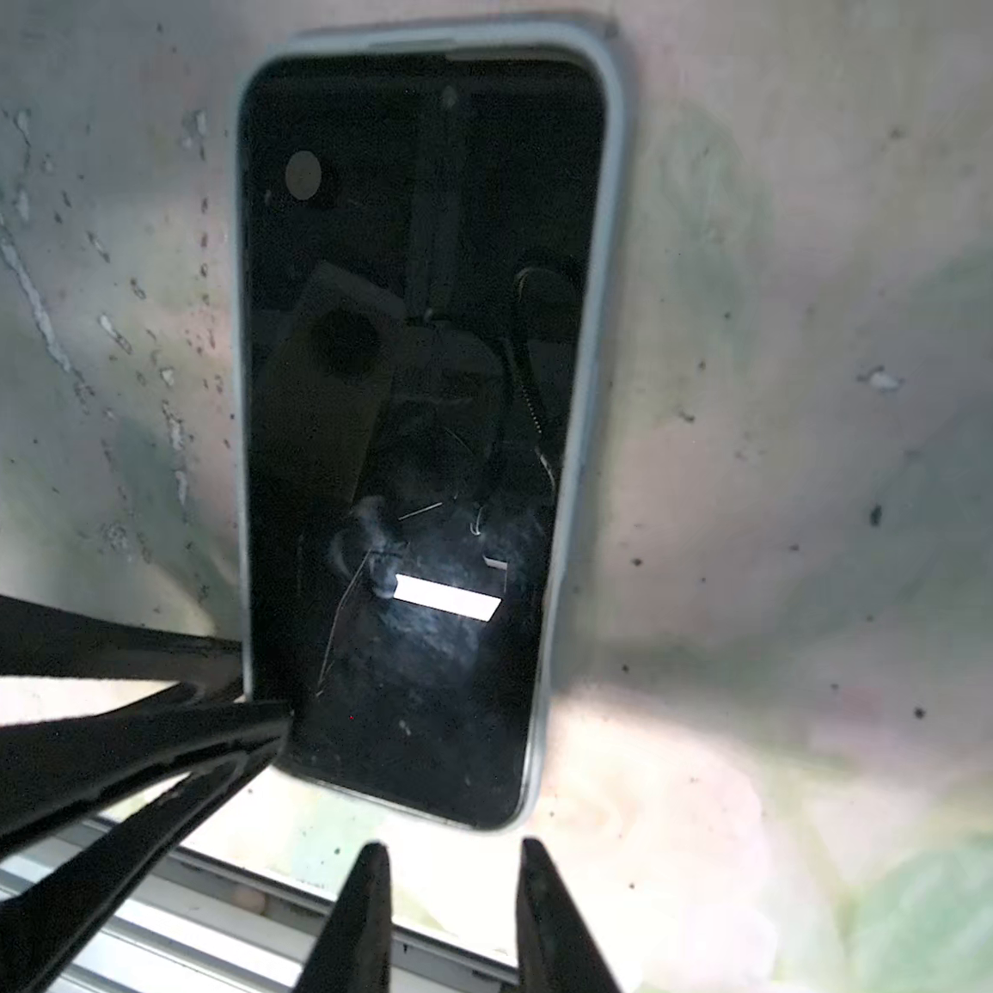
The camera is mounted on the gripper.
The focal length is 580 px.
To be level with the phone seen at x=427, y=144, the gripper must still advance 62 millimetres.
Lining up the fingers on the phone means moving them 1 millimetre to the left and 100 millimetres up.
